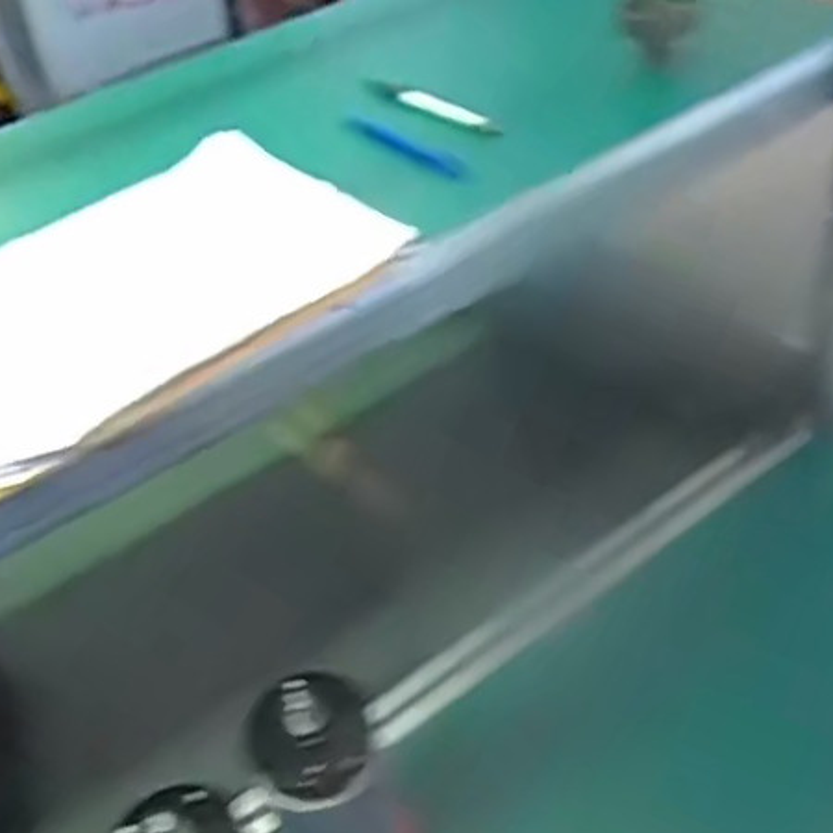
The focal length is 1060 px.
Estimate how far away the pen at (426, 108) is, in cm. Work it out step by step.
Edges: (368, 82), (501, 131)
Physical size parallel to the image plane ≈ 11.7 cm
Size in the image = √((501 - 368)² + (131 - 82)²) = 142 px
Distance from the camera = focal length · physical size / size in the image = 1060 · 11.7 / 142 = 87.3 cm
